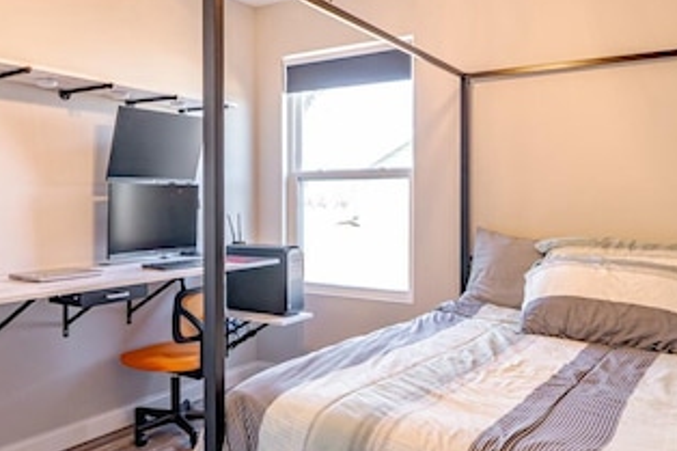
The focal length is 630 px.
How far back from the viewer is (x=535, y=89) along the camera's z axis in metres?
3.32

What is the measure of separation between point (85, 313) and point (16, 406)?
532 millimetres

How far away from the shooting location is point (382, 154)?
12.7ft

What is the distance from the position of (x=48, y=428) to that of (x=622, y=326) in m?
2.45

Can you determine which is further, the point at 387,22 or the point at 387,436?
the point at 387,22

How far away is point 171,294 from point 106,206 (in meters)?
0.70

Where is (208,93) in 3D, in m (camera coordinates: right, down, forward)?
(-0.36, -0.36, 1.68)

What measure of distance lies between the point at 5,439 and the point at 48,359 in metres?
0.39

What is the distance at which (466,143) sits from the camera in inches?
135

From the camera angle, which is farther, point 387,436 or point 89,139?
point 89,139

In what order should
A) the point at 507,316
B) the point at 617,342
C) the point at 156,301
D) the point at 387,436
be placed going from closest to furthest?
the point at 387,436 < the point at 617,342 < the point at 507,316 < the point at 156,301

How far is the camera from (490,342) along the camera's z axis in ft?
7.70

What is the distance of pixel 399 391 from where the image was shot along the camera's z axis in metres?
1.69

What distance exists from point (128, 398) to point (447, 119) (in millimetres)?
2269

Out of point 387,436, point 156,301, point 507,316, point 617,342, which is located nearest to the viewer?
point 387,436

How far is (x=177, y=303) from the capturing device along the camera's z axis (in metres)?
2.95

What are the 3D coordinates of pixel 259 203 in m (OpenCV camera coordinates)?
(-0.55, -0.14, 4.21)

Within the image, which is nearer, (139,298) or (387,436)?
(387,436)

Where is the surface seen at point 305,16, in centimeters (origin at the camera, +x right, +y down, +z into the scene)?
(-23, -131, 399)

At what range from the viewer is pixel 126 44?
3.22m

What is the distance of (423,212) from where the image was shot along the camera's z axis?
3.64m

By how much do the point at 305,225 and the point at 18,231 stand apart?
1893mm

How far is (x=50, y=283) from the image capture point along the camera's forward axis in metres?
2.39
